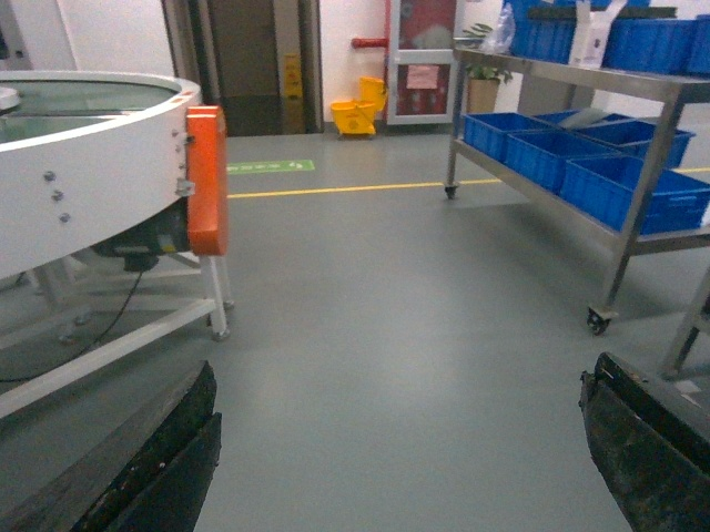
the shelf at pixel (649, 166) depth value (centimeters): 139.9
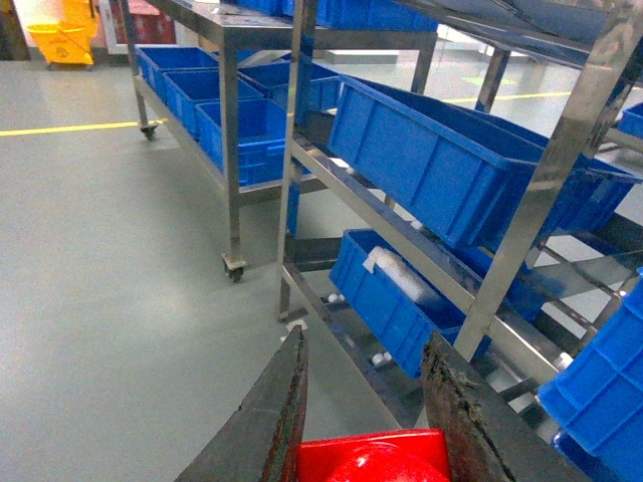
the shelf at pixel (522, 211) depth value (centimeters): 51.5
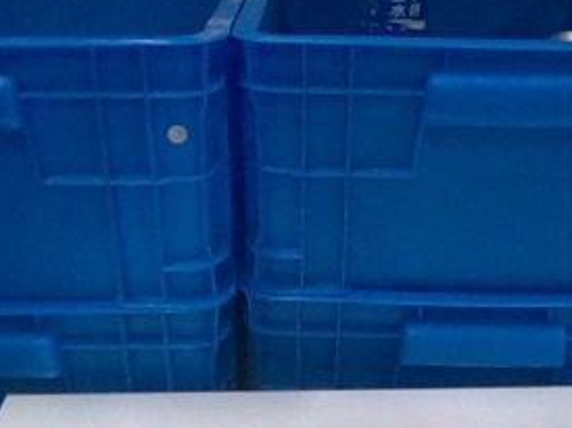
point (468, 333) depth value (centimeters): 53.2
